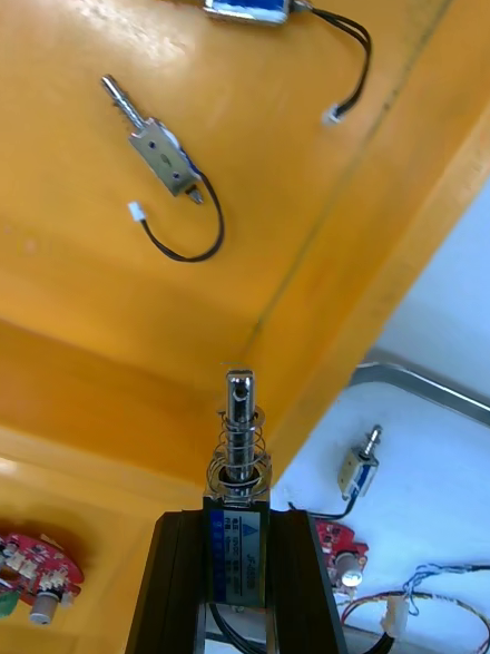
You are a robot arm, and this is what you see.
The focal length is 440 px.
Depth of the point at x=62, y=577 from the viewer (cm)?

29.5 cm

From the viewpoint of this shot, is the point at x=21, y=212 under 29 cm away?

Yes

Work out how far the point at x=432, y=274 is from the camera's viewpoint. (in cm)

23.7 cm

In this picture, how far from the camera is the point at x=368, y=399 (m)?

0.267 m

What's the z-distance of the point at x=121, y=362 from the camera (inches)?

9.5 in

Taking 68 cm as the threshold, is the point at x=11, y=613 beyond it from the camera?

No

